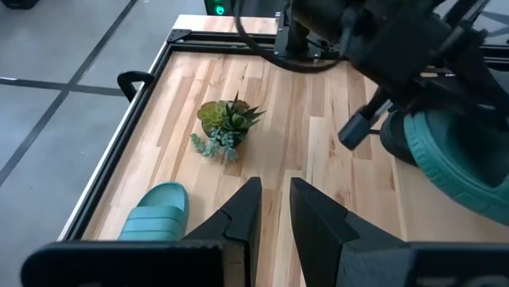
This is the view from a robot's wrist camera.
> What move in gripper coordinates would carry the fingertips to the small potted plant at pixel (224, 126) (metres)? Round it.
left by 0.07 m; down by 0.08 m; forward by 0.40 m
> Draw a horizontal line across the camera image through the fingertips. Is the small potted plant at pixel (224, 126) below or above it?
above
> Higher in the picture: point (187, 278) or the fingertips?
the fingertips
